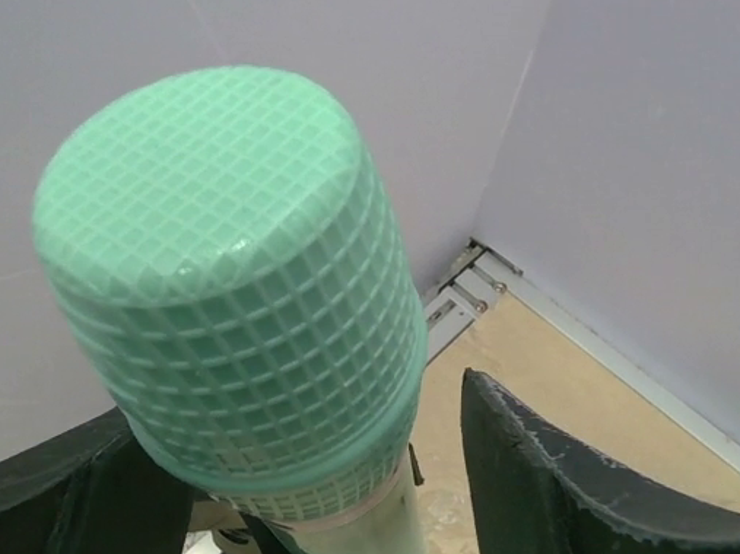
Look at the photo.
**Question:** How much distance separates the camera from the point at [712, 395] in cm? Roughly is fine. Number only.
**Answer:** 51

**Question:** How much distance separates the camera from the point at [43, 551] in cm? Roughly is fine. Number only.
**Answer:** 7

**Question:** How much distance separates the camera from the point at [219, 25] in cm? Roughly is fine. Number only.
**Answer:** 23

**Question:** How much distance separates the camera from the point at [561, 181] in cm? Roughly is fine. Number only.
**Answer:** 50

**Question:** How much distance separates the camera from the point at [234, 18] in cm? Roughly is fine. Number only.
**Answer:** 23

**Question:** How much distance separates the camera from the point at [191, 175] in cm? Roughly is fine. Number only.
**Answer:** 7

